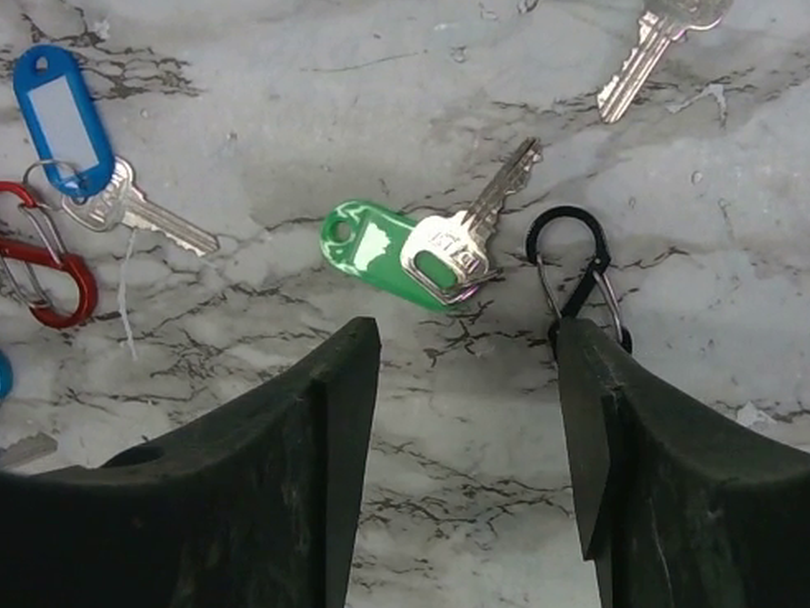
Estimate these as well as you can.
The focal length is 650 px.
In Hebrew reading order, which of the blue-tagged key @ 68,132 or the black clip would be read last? the blue-tagged key
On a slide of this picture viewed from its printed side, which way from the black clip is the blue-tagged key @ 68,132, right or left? left
